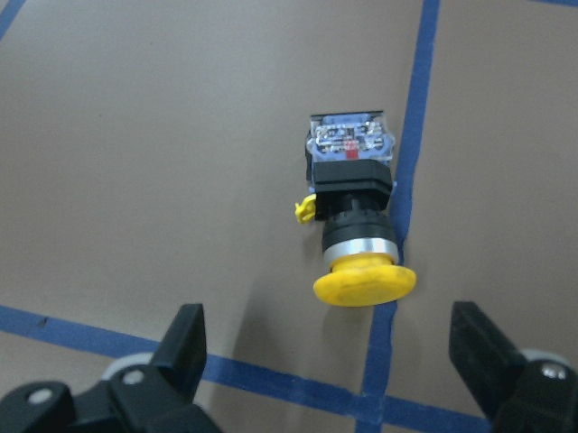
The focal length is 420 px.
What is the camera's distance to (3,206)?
0.654 ft

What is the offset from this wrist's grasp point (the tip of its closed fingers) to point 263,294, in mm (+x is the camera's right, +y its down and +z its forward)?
(-26, -5, 21)

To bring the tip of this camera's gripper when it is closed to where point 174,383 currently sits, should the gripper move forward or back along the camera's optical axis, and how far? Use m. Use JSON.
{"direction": "back", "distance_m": 0.045}

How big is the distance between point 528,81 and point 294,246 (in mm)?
152

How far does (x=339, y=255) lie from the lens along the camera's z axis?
158mm

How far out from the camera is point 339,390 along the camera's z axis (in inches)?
6.48

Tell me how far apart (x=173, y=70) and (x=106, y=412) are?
18.4cm

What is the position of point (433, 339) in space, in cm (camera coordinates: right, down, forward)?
(5.6, 5.1, 17.1)

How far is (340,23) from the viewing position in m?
0.24

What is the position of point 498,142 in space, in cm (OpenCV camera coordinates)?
(9.9, -3.6, 20.6)

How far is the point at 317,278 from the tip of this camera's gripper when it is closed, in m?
0.03

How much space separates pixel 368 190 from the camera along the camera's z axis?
0.552 feet

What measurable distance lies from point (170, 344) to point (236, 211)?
0.282ft

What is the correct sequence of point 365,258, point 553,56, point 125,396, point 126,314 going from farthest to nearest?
point 553,56, point 126,314, point 365,258, point 125,396

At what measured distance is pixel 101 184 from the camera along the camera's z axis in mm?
203

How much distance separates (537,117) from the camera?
212 mm

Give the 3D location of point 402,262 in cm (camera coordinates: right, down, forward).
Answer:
(4.6, 2.1, 18.3)

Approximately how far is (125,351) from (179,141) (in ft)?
0.33

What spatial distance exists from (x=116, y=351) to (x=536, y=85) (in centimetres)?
23.9

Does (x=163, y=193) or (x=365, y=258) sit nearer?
(x=365, y=258)

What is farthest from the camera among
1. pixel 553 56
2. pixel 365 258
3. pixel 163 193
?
pixel 553 56

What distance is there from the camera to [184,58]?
0.763 ft

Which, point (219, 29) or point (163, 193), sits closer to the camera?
point (163, 193)

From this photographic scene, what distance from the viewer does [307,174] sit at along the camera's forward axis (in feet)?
0.64

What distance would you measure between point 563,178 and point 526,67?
6.7cm

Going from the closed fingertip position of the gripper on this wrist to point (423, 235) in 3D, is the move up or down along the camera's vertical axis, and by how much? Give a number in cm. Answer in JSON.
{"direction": "up", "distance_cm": 2.9}

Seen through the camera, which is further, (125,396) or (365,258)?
(365,258)
